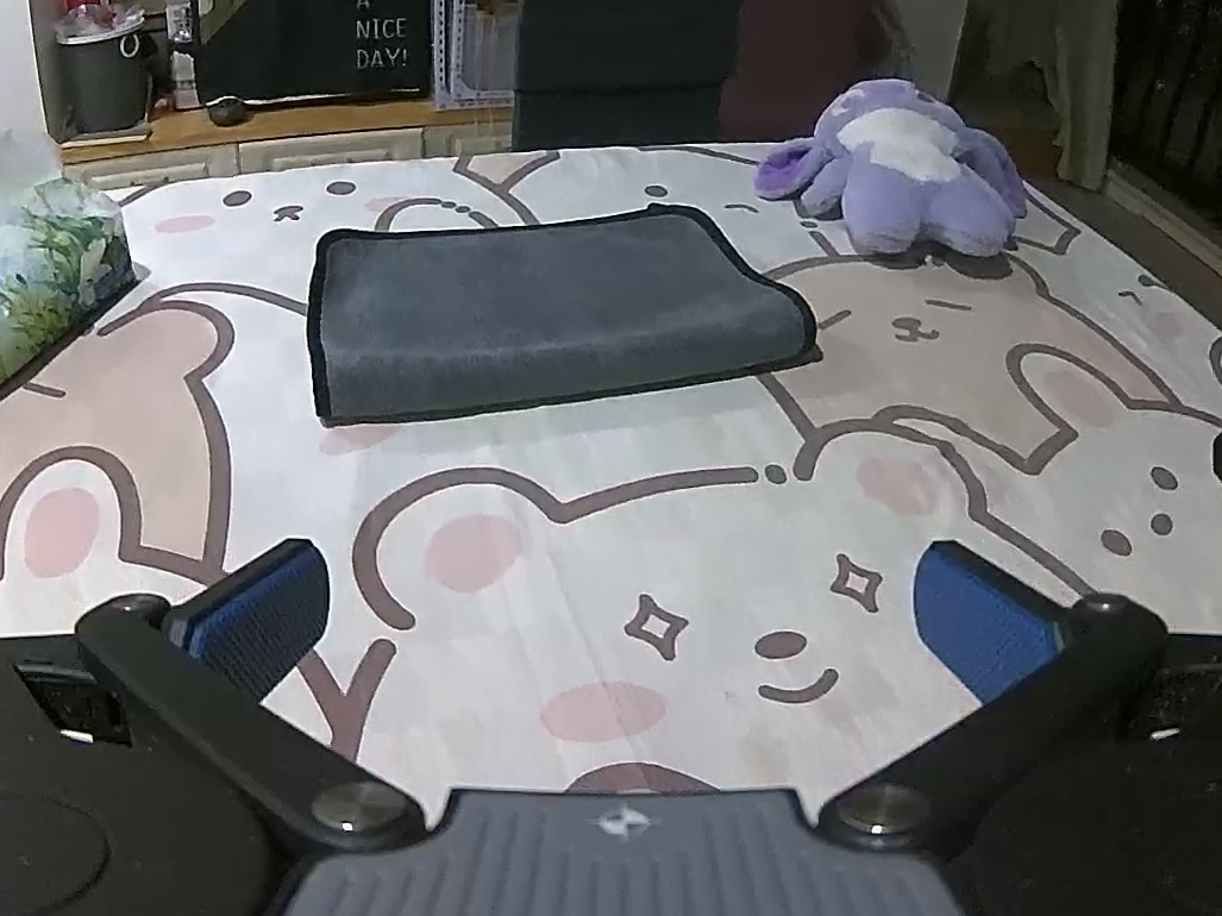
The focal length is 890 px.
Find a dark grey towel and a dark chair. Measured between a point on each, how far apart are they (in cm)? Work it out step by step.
Dark grey towel: pixel (546, 313), depth ~ 54.9 cm
Dark chair: pixel (624, 39), depth ~ 135.5 cm
Offset in the image plane ~ 46.3 cm
Depth offset = 135.5 - 54.9 = 80.6 cm
Total distance = sqrt(offset in the image plane**2 + depth offset**2) = sqrt(46.3**2 + 80.6**2) = 93.0 cm
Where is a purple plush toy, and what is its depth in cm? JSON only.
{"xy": [903, 182], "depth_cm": 65.5}
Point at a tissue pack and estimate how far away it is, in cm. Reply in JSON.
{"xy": [5, 277], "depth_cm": 43.6}
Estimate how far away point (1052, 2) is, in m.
2.91
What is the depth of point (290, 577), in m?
0.12
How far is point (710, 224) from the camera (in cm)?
64.7
